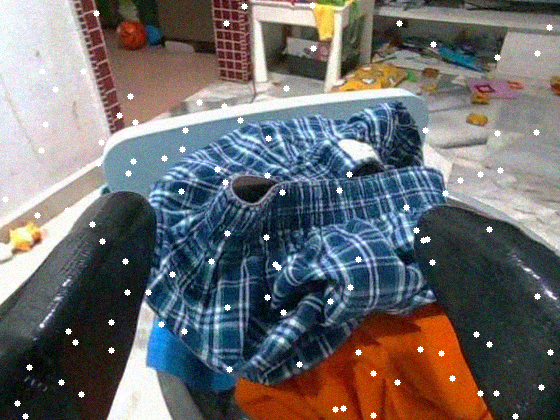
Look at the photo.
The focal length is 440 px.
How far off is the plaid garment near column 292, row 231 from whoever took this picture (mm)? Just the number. 276
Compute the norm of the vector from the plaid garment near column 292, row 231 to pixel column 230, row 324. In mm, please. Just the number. 72
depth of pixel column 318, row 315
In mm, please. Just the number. 238
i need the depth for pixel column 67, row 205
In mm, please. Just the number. 1384
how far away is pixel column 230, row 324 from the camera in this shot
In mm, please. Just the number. 236
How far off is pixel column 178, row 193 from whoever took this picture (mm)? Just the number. 279
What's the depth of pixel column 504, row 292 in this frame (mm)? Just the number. 73
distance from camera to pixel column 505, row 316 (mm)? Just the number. 73
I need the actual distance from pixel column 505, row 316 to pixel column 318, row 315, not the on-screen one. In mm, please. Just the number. 171
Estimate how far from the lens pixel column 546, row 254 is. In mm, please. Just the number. 73
